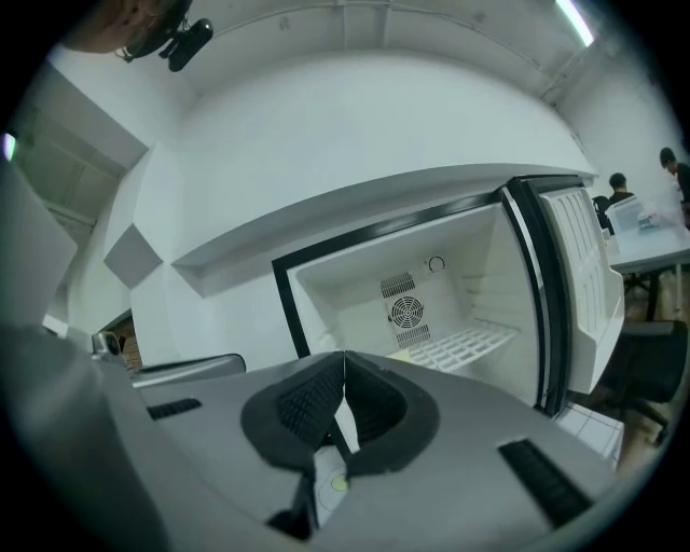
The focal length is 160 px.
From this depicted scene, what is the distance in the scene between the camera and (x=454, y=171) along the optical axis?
1.687 ft

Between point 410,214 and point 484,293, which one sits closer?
point 410,214

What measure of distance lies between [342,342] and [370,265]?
20.2 centimetres

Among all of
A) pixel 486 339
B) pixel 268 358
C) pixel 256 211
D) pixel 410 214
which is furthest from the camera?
pixel 268 358

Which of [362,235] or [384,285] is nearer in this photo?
[362,235]

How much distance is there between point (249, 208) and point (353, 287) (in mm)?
421

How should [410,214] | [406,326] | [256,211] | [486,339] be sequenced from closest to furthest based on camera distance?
[410,214]
[486,339]
[406,326]
[256,211]

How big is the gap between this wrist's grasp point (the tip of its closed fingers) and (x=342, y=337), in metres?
0.311

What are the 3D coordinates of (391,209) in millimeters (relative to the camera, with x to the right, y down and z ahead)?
(189, -258, 614)

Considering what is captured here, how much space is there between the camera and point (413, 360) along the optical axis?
29.9cm

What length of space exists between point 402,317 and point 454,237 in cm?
22.5

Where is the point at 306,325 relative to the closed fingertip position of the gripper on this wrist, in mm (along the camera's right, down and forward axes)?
(-47, 20, 116)

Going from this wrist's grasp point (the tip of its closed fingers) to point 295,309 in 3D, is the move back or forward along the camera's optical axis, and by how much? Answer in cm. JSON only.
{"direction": "forward", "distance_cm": 11.7}

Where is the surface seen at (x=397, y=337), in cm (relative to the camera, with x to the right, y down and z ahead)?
(13.6, 16.7, 39.6)

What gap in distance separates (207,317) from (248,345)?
242 millimetres

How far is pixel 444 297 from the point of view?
0.389 metres

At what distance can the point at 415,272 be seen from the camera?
407 millimetres

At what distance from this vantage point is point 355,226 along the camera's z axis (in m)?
0.610

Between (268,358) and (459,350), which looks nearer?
(459,350)

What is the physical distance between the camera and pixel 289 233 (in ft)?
2.004

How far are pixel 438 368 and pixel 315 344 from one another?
0.214 metres

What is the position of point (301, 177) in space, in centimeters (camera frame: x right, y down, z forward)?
(-14.3, -31.7, 47.8)

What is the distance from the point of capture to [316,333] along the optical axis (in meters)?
0.237

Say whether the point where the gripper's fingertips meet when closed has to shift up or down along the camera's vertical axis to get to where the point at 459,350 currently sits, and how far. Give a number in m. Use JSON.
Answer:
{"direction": "down", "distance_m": 0.095}

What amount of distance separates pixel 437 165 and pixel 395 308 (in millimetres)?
522

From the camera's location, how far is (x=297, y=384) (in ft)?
0.200

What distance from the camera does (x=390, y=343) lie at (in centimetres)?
39.8
